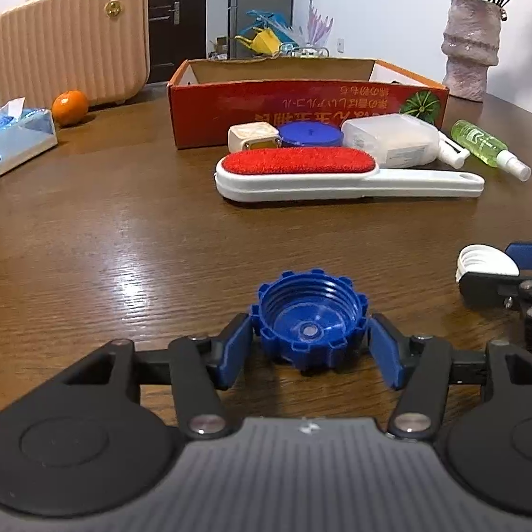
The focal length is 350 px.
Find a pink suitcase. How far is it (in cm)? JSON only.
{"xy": [82, 36], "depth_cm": 42.5}
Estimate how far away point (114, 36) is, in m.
0.45
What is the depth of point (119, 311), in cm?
17.3
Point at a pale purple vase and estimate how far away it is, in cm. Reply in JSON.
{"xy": [473, 27], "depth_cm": 60.1}
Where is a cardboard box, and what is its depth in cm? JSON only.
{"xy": [212, 96], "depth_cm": 33.2}
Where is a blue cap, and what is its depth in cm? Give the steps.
Pixel: (309, 318)
Opposite edges: (306, 272), (314, 367)
Span in the image = √((314 − 306)² + (367 − 272)²) = 95 px
Actual span ≈ 4.3 cm
Distance from the camera = focal length × actual span ÷ span in the image = 350 × 4.3 ÷ 95 = 15.8 cm
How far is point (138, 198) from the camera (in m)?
0.27
